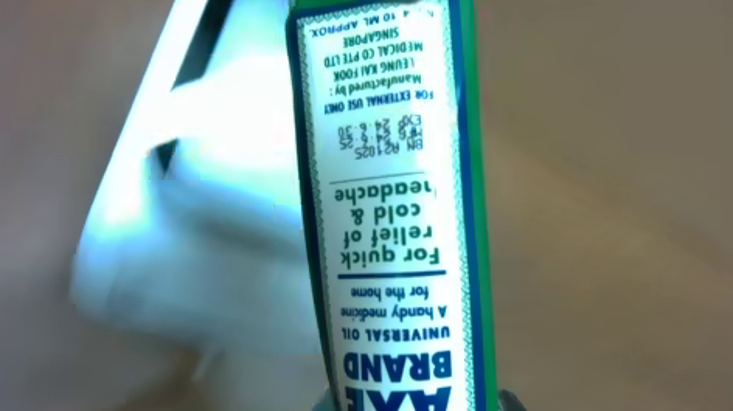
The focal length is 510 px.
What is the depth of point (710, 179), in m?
0.335
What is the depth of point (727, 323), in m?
0.363
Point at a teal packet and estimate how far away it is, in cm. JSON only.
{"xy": [381, 48], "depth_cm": 6.3}
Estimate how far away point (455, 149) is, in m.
0.065
